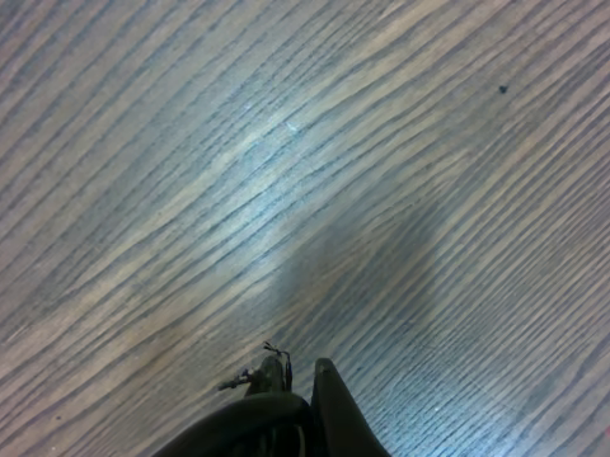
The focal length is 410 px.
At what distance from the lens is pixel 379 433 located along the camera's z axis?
0.173m

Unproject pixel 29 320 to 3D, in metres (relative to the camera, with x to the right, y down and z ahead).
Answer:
(-0.118, 0.040, 0.177)

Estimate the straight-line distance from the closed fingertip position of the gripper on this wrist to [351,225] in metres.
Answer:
0.089

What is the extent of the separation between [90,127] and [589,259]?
0.219 metres

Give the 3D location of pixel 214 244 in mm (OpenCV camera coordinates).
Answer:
(-38, 7, 175)

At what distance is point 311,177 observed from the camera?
174mm

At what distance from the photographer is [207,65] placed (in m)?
0.176

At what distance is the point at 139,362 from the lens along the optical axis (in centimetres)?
17.6

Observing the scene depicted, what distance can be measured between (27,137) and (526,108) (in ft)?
0.702

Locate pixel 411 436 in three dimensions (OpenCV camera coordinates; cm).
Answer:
(4.5, 8.8, 17.3)

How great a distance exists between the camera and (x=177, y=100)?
6.93 inches

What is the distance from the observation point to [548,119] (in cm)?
17.2

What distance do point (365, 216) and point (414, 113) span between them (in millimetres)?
48

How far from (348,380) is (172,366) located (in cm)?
7.5

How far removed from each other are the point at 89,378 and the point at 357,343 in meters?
0.115

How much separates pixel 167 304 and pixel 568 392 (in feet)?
0.570

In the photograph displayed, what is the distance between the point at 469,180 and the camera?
173mm

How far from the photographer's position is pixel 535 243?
0.172 m

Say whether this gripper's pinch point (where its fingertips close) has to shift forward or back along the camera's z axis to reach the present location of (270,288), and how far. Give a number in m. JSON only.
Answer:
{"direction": "forward", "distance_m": 0.080}

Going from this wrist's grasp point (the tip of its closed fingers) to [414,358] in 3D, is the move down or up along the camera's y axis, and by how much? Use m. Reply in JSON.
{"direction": "down", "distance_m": 0.021}

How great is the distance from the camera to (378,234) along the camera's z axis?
174 mm

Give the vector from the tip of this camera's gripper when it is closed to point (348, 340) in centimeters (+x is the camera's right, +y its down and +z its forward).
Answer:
(1.8, 1.3, 7.9)
